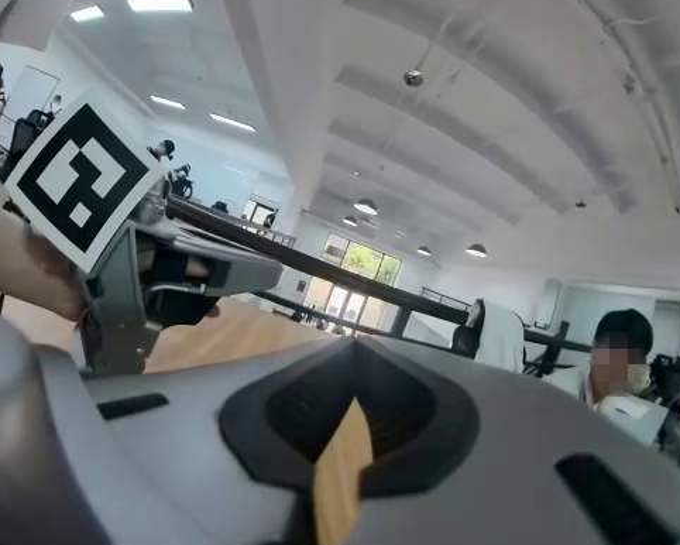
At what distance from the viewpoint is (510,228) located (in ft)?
15.527

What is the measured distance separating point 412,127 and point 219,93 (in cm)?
451.5

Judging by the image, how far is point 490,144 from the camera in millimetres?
2700

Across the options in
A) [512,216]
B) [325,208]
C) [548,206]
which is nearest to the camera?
[548,206]

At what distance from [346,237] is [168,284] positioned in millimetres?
6704

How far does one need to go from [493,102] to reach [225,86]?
5.355 meters

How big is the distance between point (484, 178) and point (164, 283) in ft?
16.876

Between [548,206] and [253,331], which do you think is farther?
[548,206]

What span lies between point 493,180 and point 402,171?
2124 mm

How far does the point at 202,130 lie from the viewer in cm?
467.3

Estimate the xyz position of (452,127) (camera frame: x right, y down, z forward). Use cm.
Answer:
(186.0, -234.1, 272.4)

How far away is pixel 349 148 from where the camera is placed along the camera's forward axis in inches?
184.65

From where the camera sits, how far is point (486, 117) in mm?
2202

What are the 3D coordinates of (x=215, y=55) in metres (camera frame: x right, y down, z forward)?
(-2.464, -3.867, 2.417)

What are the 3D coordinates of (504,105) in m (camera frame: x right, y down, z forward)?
(2.193, -2.137, 1.804)

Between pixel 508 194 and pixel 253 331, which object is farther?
pixel 508 194

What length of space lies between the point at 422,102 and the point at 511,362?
3526mm

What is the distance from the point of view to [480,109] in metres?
2.103

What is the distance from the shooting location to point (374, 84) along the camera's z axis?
2511 millimetres

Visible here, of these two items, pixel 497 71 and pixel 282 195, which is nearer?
pixel 497 71

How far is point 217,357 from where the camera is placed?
0.459 metres

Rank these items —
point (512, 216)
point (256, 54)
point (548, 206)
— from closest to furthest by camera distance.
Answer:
point (256, 54) → point (548, 206) → point (512, 216)

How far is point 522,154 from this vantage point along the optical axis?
98.17 inches
